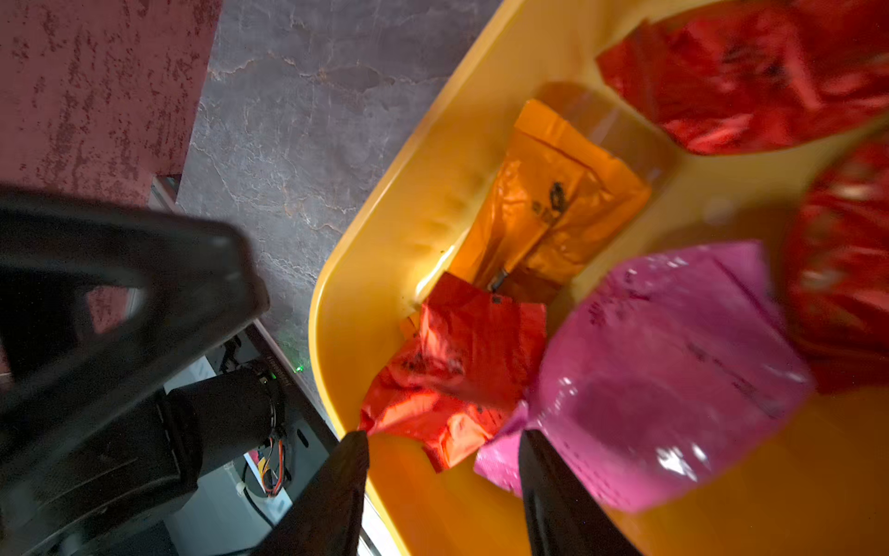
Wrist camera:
Compared with the fingertips, the pink packet seen at x=674, y=379 sits off to the side by 0.074 m to the right.
Projected onto the approach axis, the distance from the fingertips to the pink packet seen at x=674, y=379 comes to 0.013 m.
To center on the shallow mustard-yellow plastic storage box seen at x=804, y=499, the arm must translate right.
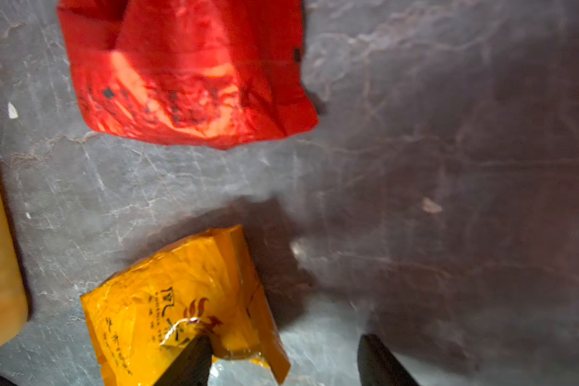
Compared with the fingertips, the orange-yellow packet sits off to the side by 0.034 m to the left.
Projected onto the approach axis, the distance from the fingertips to the orange-yellow packet comes to 0.007 m.
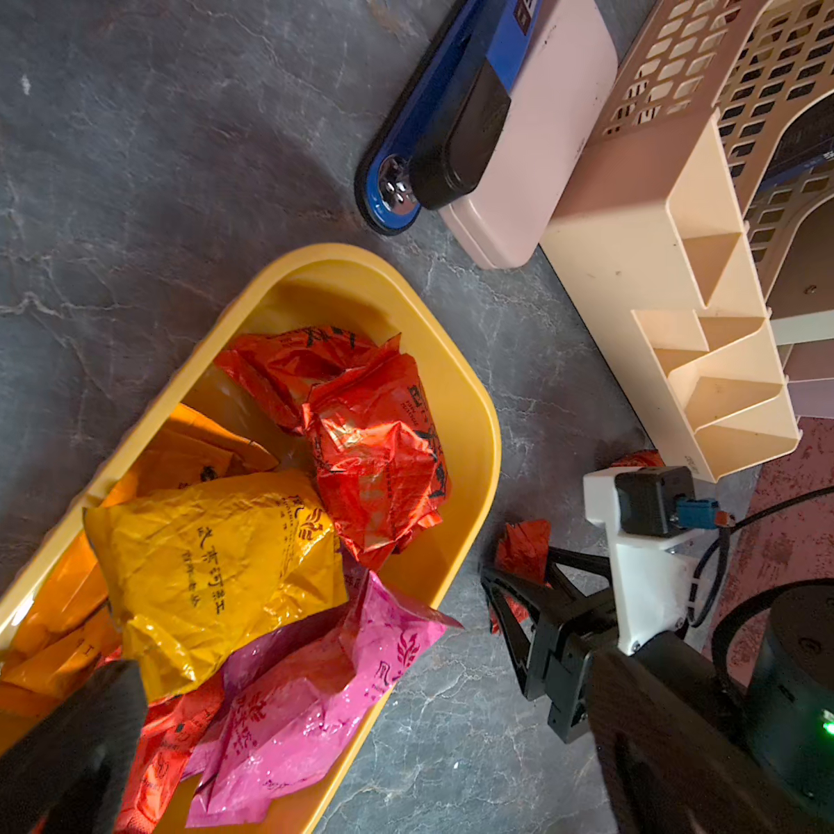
Compared with the fingertips, the shallow mustard-yellow plastic storage box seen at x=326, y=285 sits off to the side by 0.017 m to the left.
Projected onto the approach axis, the distance from the fingertips to the shallow mustard-yellow plastic storage box comes to 0.147 m.
